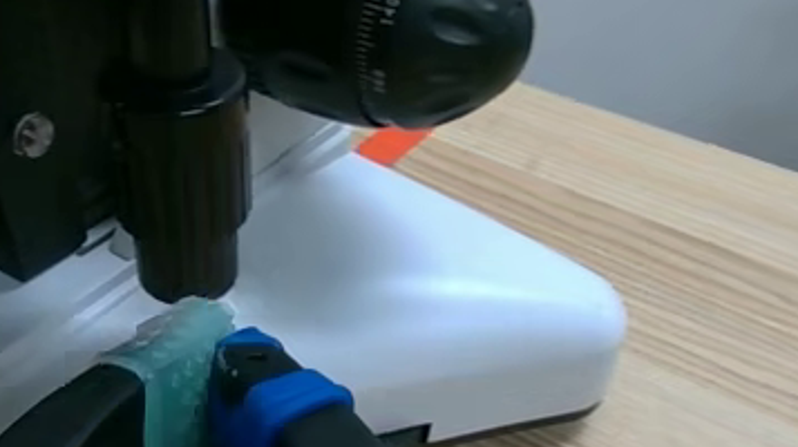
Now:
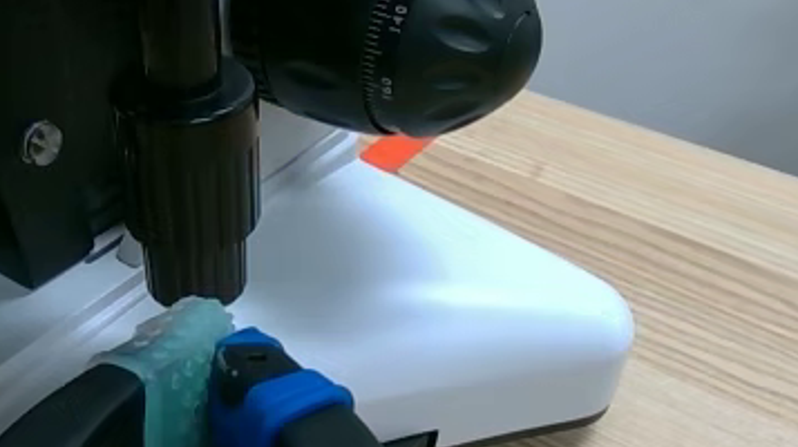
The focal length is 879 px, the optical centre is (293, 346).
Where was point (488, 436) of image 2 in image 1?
[481, 430]
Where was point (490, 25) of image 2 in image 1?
[482, 17]
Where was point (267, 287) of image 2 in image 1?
[260, 278]
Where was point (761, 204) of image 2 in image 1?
[755, 198]
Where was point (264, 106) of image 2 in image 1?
[256, 98]
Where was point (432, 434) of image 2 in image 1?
[425, 427]
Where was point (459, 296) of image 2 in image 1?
[452, 289]
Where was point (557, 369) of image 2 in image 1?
[550, 363]
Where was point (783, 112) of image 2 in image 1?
[780, 106]
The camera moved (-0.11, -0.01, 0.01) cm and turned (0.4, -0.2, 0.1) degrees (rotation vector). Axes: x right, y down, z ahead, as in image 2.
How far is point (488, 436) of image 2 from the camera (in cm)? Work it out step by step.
In image 1: (481, 430)
Lens distortion: small
Corrected for the turn = (481, 430) rotated by (-0.4, 0.2, -0.1) degrees = (484, 436)
Shift in x = 484 − 488 = -4 px, too small to triangulate
Estimated depth ≈ 25.5 cm
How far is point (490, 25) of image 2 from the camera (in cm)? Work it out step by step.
In image 1: (482, 17)
Lens distortion: small
Corrected for the turn = (482, 17) rotated by (-0.4, 0.2, -0.1) degrees = (484, 23)
Shift in x = 484 − 490 = -6 px, too small to triangulate
Estimated depth ≈ 18.0 cm
